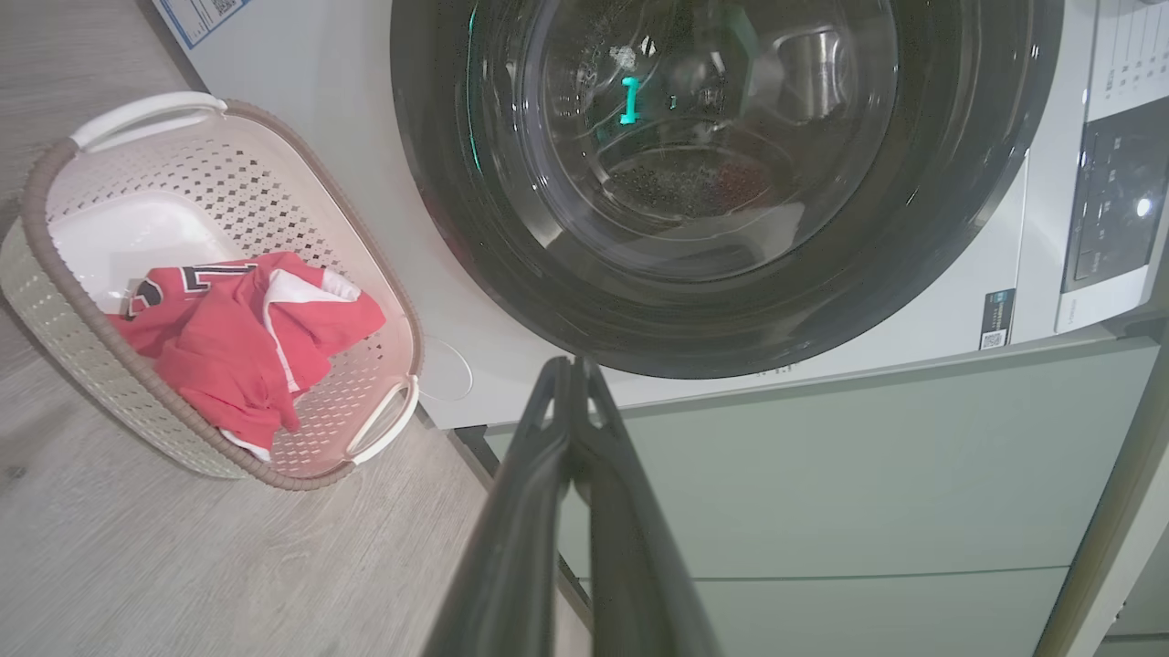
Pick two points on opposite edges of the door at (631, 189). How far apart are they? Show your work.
Actual size ~ 49.1 cm
Edges: (420, 189), (1006, 189)
Apparent size = 1006 - 420 = 586 px
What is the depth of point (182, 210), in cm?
43.6
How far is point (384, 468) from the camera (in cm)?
63.5
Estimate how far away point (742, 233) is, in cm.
44.5
